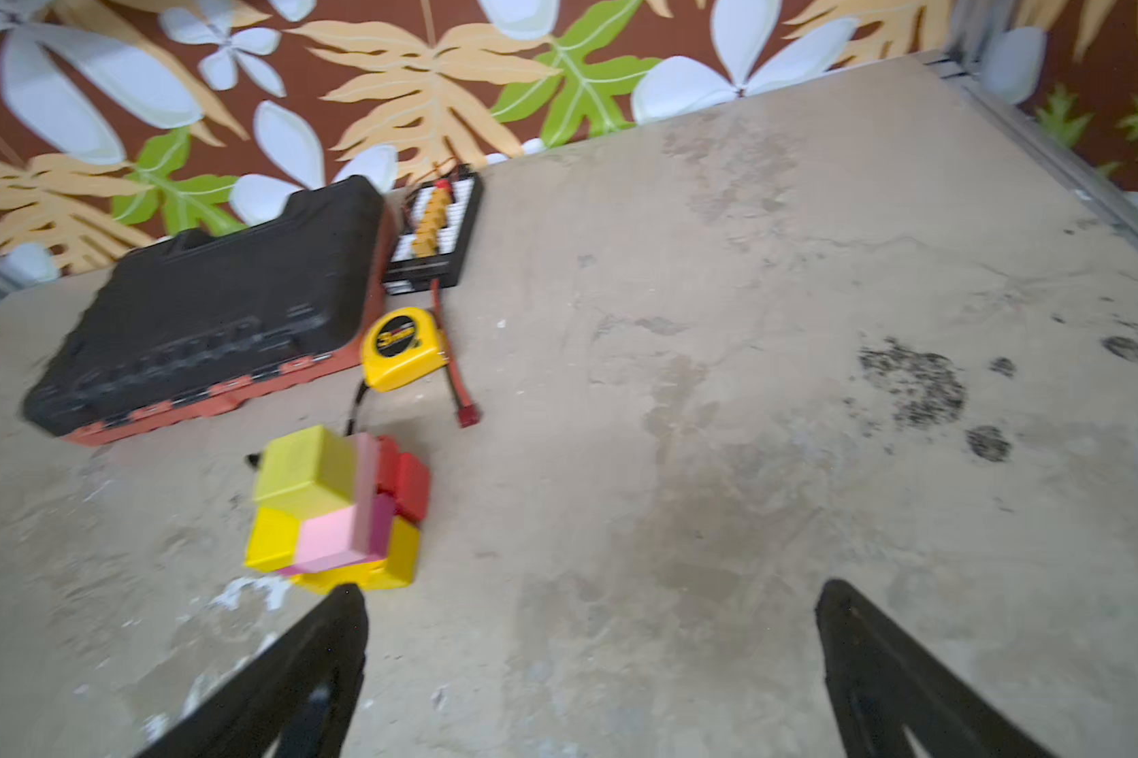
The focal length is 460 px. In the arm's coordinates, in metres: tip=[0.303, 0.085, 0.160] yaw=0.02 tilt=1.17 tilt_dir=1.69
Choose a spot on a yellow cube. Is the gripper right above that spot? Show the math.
Yellow cube: at (269, 555)
Spot straight below the gripper: (664, 687)
Error right in the image: about -0.180 m
Error up in the image: about 0.051 m
Image right, in the arm's axes = (cos(yaw), sin(yaw)) = (cos(0.02), sin(0.02)) = (1.000, 0.020)
Image up, in the arm's axes = (-sin(yaw), cos(yaw)) = (-0.020, 1.000)
Move = error right * image right + error up * image up = -0.180 * (1.000, 0.020) + 0.051 * (-0.020, 1.000) = (-0.181, 0.047) m
Goal = tip + move = (0.303, 0.085) + (-0.181, 0.047) = (0.122, 0.132) m
Length of the move = sqrt((-0.181)^2 + 0.047^2) = 0.187 m
Lined up (within 0.02 m)? 0.187 >= 0.02, so no
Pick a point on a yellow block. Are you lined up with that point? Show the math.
Yellow block: at (310, 461)
Spot straight below the gripper: (664, 687)
Error right in the image: about -0.142 m
Error up in the image: about 0.077 m
Image right, in the arm's axes = (cos(yaw), sin(yaw)) = (cos(0.02), sin(0.02)) = (1.000, 0.020)
Image up, in the arm's axes = (-sin(yaw), cos(yaw)) = (-0.020, 1.000)
Move = error right * image right + error up * image up = -0.142 * (1.000, 0.020) + 0.077 * (-0.020, 1.000) = (-0.144, 0.074) m
Goal = tip + move = (0.303, 0.085) + (-0.144, 0.074) = (0.159, 0.159) m
Length of the move = sqrt((-0.144)^2 + 0.074^2) = 0.162 m
Lined up (within 0.02 m)? 0.162 >= 0.02, so no
